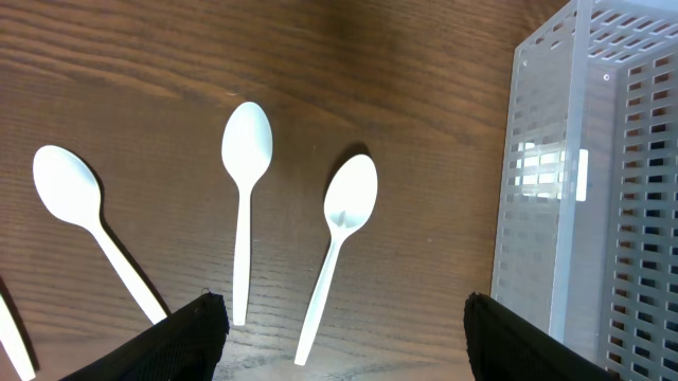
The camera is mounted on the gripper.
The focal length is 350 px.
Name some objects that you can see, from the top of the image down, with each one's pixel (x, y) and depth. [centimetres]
white plastic spoon: [247, 140], 25.9 cm
white plastic spoon: [66, 185], 24.5 cm
white plastic spoon: [351, 196], 26.5 cm
gray plastic basket: [586, 252], 30.1 cm

